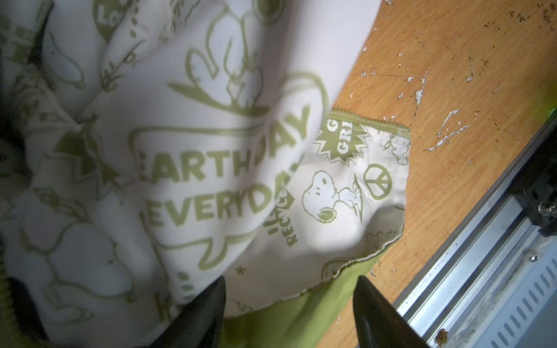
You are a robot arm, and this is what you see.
- The metal rail near x=482, y=270: still ahead of the fingertips after they advance 4 cm in the direction they face?
a) No
b) Yes
- b
